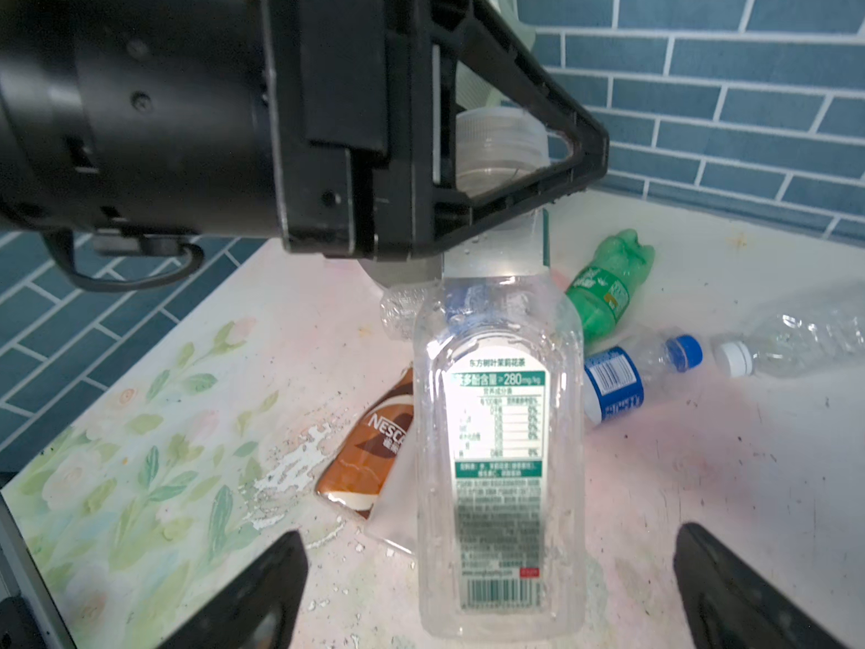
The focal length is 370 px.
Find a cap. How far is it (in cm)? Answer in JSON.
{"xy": [733, 359], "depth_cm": 34.3}
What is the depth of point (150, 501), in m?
0.407
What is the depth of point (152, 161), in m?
0.081
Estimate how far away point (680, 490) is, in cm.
31.9
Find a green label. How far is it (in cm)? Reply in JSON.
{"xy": [596, 281], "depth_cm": 37.5}
